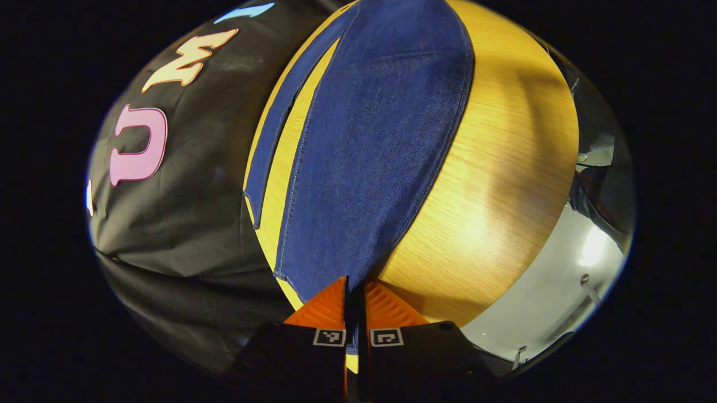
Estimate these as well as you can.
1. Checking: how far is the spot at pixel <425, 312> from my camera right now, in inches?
I'd estimate 3.9 in.
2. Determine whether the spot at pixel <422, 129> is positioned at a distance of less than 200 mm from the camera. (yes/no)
yes
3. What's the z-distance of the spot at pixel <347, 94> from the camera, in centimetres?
Looks like 16.3 cm.
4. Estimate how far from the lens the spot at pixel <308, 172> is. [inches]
It's about 8.0 in away.
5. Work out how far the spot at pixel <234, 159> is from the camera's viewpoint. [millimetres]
It's 521 mm away.
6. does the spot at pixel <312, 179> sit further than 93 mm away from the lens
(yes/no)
yes
